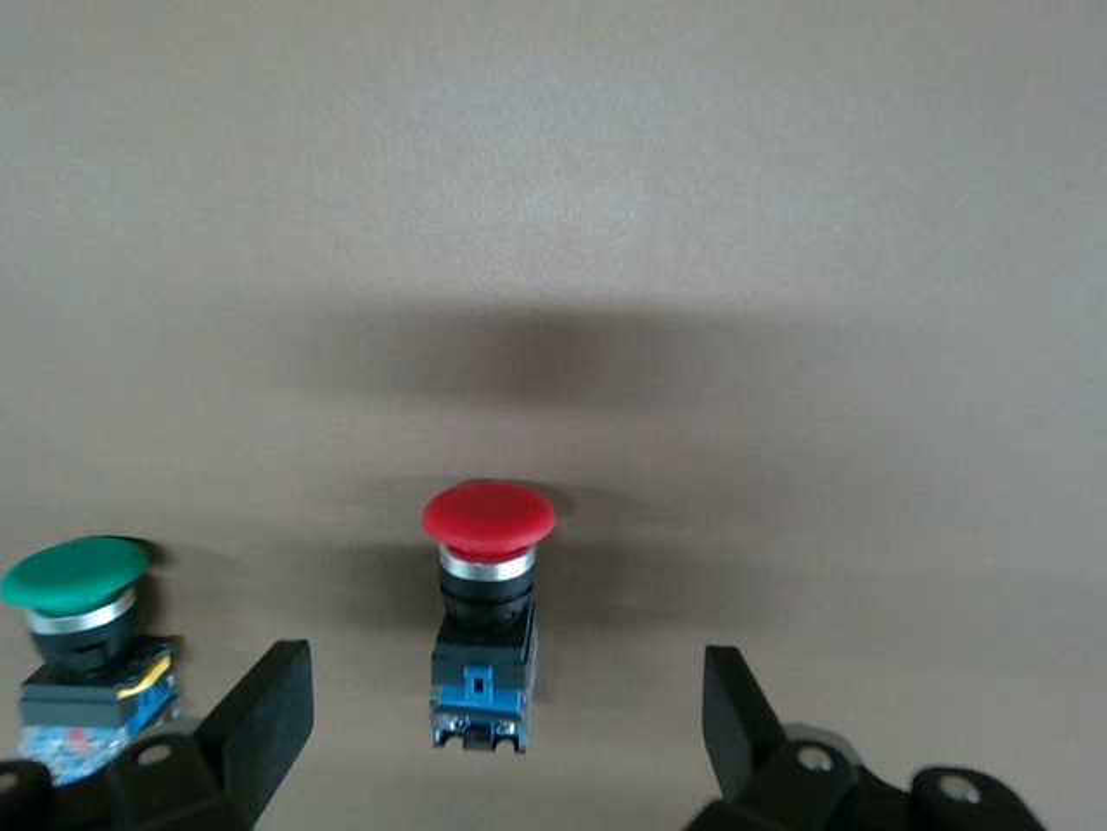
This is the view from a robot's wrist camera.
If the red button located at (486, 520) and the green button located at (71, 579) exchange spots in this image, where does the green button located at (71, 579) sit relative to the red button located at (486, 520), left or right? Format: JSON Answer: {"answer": "right"}
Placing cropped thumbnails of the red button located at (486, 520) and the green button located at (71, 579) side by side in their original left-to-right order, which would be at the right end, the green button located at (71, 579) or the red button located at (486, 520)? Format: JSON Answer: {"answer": "the red button"}
